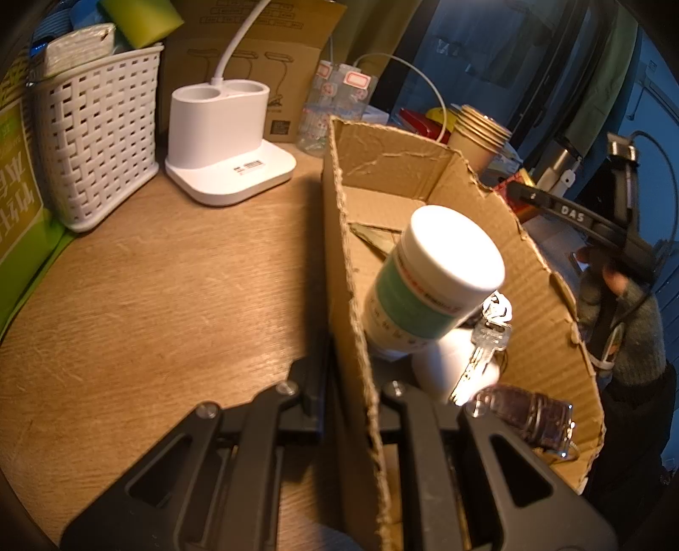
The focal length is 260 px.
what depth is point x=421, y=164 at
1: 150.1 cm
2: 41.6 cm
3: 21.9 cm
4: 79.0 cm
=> 3
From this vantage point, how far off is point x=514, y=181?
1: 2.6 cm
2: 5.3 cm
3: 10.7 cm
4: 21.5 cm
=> 4
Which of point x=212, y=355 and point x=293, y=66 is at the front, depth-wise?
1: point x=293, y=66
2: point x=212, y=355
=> 2
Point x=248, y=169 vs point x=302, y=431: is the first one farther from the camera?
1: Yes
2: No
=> 1
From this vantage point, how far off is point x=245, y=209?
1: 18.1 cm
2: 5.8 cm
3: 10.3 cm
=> 1
